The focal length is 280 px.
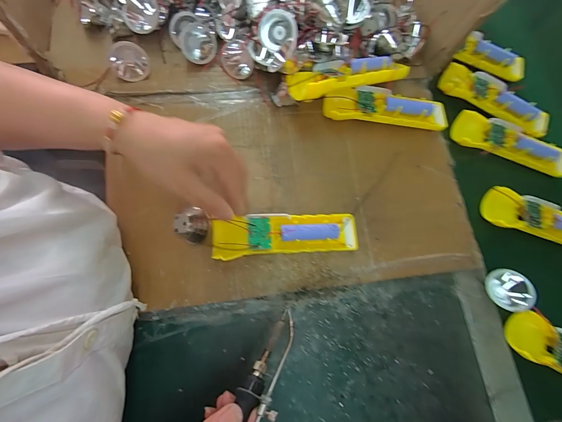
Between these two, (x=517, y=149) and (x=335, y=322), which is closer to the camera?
(x=335, y=322)

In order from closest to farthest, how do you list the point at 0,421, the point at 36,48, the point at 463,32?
1. the point at 0,421
2. the point at 36,48
3. the point at 463,32

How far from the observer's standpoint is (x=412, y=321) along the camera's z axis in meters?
0.316

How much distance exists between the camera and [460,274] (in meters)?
0.328

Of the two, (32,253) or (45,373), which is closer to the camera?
(45,373)

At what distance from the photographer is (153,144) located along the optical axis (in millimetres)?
221

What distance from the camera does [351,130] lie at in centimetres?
37.6

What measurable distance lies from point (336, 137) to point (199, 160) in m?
0.207

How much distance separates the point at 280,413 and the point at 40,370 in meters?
0.219

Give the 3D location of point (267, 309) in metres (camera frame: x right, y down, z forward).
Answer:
(-0.015, 0.110, 0.314)

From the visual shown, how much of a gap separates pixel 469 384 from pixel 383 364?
0.090m

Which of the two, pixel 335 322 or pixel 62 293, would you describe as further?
pixel 335 322

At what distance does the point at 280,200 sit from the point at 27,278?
0.238 meters

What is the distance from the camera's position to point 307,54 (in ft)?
1.148

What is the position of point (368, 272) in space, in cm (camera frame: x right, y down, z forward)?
(10.2, 7.1, 32.4)

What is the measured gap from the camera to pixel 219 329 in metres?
0.306

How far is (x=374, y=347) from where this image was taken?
12.12 inches

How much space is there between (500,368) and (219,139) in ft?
1.220

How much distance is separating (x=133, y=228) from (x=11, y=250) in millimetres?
140

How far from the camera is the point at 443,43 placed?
1.175ft

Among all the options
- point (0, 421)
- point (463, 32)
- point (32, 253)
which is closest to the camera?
point (0, 421)

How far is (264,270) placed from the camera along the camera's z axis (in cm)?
32.0

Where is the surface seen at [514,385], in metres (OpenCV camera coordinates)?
(0.244, 0.183, 0.293)
